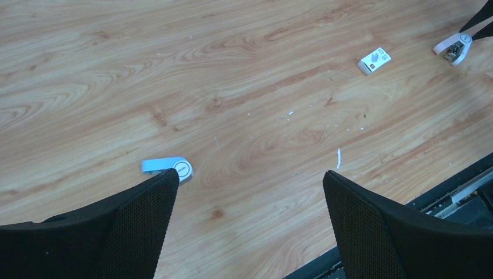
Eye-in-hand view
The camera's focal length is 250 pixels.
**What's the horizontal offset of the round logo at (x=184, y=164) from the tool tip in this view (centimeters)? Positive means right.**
-9.3

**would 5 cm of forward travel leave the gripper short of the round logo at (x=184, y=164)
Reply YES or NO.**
YES.

